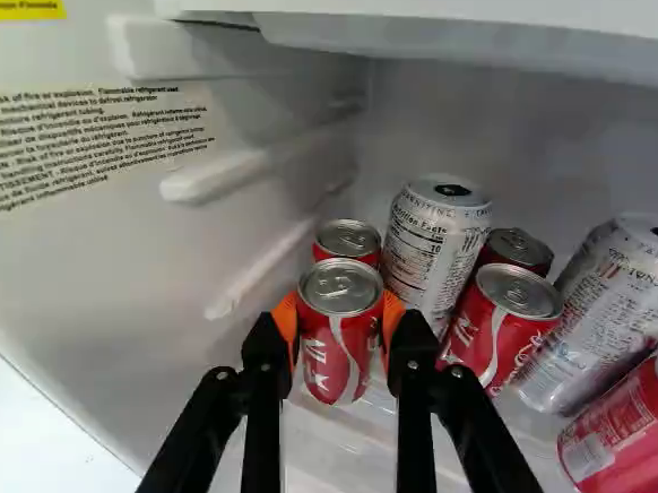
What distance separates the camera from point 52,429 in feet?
1.67

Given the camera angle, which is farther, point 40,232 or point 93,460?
point 93,460

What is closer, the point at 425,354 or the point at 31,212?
the point at 31,212

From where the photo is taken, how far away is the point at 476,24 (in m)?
0.07

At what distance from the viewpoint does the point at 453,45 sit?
88 mm

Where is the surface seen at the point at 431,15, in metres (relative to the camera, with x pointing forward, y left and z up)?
(0.074, -0.028, 0.063)

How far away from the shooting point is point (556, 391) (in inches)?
7.14

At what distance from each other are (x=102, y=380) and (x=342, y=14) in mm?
174

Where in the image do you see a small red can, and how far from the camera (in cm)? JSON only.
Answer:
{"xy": [338, 365], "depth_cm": 14.9}

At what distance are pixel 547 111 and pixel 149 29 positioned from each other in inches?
13.08

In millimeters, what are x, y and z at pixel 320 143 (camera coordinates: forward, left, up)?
(257, 8, 96)

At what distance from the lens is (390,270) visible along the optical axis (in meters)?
0.19

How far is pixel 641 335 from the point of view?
139mm

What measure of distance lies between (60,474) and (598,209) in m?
0.90

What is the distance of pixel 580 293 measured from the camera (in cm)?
15.9

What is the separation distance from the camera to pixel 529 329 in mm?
158

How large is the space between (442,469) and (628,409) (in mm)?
112

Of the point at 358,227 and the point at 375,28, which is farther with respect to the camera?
the point at 358,227
